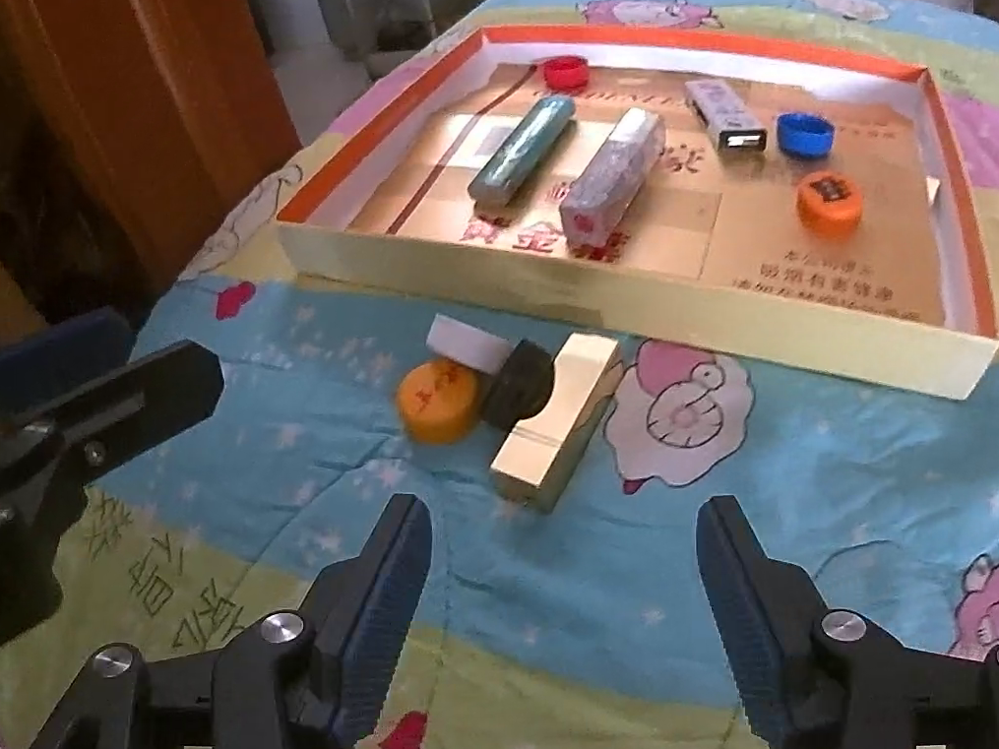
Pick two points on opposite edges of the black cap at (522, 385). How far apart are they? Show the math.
Real size ≈ 3.1 cm
Edge pixels: (496, 429), (545, 350)
Size in the image = sqrt((545 - 496)^2 + (429 - 350)^2) = 93 px
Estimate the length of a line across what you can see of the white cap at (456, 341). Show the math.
Real size ≈ 2.9 cm
Edge pixels: (429, 330), (505, 361)
Size in the image = sqrt((505 - 429)^2 + (361 - 330)^2) = 82 px
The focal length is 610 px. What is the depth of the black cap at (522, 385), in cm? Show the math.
Depth = focal length * real size / size in the image = 610 * 3.1 / 93 = 20.3 cm
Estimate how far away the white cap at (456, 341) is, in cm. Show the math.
Depth = focal length * real size / size in the image = 610 * 2.9 / 82 = 21.6 cm
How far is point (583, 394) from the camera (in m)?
0.193
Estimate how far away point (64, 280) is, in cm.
22.9
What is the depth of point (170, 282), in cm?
29.5
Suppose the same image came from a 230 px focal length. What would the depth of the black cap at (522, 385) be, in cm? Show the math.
Depth = focal length * real size / size in the image = 230 * 3.1 / 93 = 7.7 cm
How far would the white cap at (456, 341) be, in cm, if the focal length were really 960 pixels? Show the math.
Depth = focal length * real size / size in the image = 960 * 2.9 / 82 = 34.0 cm
